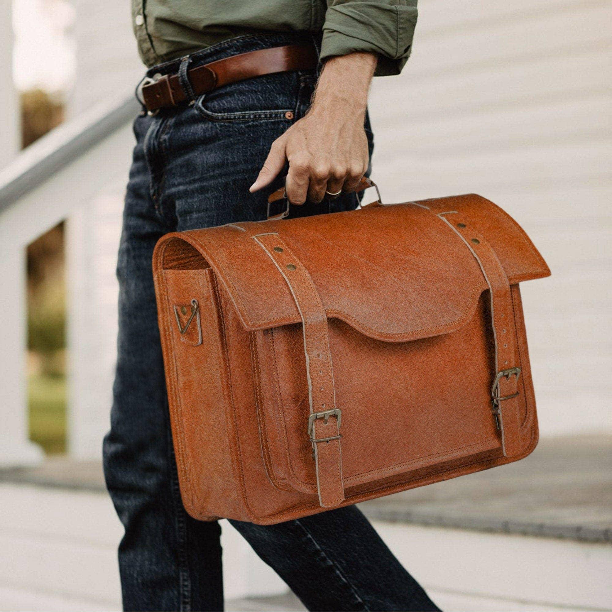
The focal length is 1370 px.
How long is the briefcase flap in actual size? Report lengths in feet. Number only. 1.2
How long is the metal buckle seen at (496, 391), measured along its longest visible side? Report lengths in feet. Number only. 0.2
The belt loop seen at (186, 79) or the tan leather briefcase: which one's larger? tan leather briefcase
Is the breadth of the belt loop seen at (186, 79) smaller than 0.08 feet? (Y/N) Y
